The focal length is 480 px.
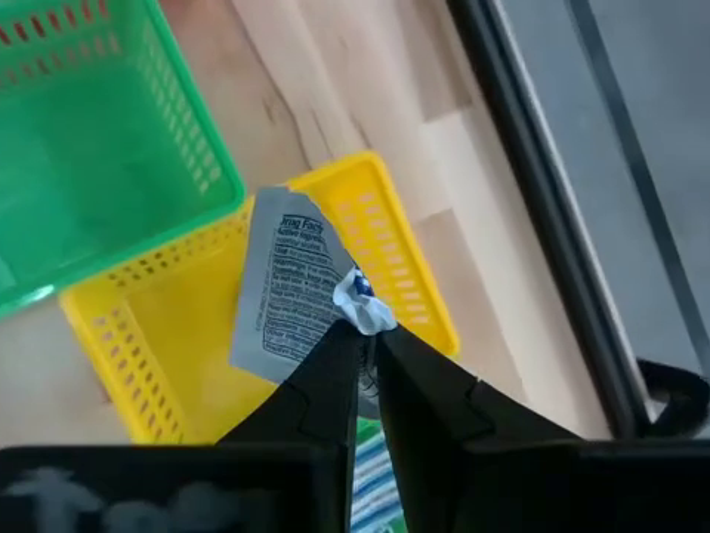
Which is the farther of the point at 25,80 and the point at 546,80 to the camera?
the point at 546,80

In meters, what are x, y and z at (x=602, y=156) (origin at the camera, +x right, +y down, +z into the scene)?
(0.777, -0.347, 1.558)

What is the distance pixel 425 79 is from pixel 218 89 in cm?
12.9

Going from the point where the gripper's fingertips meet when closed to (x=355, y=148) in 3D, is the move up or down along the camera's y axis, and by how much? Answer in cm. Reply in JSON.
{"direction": "up", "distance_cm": 8.9}

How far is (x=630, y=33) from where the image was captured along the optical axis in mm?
1587

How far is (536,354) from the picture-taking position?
33.9 centimetres

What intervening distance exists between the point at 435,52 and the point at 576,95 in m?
1.404

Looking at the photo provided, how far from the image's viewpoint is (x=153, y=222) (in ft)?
0.815

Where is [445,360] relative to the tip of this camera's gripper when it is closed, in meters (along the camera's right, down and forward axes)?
(0.012, -0.002, -0.021)

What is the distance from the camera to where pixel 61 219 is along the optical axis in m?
0.233

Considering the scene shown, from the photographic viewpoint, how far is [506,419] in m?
0.067

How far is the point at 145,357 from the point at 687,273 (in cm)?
193.8

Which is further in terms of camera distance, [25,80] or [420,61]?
[420,61]

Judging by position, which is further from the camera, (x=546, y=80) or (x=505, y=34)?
(x=546, y=80)

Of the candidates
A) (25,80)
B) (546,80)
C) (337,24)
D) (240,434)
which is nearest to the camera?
(240,434)

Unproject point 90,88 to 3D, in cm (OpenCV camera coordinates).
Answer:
(-13.4, -9.1, 23.8)

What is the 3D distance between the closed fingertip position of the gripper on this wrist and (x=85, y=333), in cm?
13.5

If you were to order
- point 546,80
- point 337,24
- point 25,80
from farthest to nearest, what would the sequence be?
point 546,80
point 337,24
point 25,80

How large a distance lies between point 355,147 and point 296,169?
4.0 cm

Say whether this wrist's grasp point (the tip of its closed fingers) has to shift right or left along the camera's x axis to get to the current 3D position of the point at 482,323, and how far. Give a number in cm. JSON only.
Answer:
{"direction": "right", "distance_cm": 7.9}

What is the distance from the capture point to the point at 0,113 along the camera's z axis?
0.223 meters

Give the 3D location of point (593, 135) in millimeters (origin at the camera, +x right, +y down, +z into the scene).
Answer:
(741, -407, 1539)

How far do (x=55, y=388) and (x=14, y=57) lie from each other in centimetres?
15.6

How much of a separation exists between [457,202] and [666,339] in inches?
67.60

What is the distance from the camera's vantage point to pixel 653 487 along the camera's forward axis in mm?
38

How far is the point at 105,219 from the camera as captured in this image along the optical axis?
9.47 inches

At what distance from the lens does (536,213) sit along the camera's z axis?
332 millimetres
